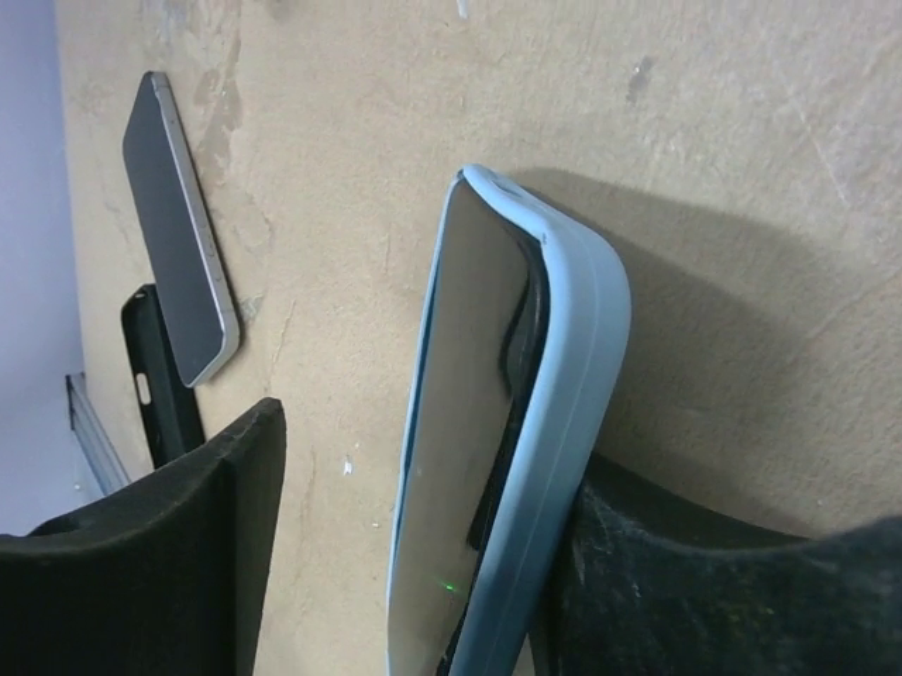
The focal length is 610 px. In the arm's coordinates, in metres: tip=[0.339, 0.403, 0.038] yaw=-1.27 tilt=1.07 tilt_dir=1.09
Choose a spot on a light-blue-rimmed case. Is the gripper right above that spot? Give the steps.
Light-blue-rimmed case: pixel (585, 273)
Spot straight below the gripper: (467, 392)
Offset right in the image ≈ 0.065 m
Offset up in the image ≈ 0.040 m
Image right, in the arm's axes = (cos(yaw), sin(yaw)) = (cos(-1.27), sin(-1.27)) = (0.296, -0.955)
Image up, in the arm's axes = (-sin(yaw), cos(yaw)) = (0.955, 0.296)
Move = offset right * image right + offset up * image up = 0.065 * (0.296, -0.955) + 0.040 * (0.955, 0.296) = (0.057, -0.050) m
New position = tip + move = (0.339, 0.403) + (0.057, -0.050) = (0.396, 0.353) m
Distance to move = sqrt(0.057^2 + (-0.050)^2) = 0.076 m
Lined up (within 0.02 m)? 0.076 >= 0.02, so no
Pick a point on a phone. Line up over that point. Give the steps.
Phone: pixel (162, 176)
Spot straight below the gripper: (467, 392)
Offset right in the image ≈ -0.196 m
Offset up in the image ≈ 0.063 m
Image right, in the arm's axes = (cos(yaw), sin(yaw)) = (cos(-1.27), sin(-1.27)) = (0.296, -0.955)
Image up, in the arm's axes = (-sin(yaw), cos(yaw)) = (0.955, 0.296)
Move = offset right * image right + offset up * image up = -0.196 * (0.296, -0.955) + 0.063 * (0.955, 0.296) = (0.002, 0.206) m
New position = tip + move = (0.339, 0.403) + (0.002, 0.206) = (0.341, 0.609) m
Distance to move = sqrt(0.002^2 + 0.206^2) = 0.206 m
Lined up already (within 0.02 m)? 0.206 >= 0.02, so no
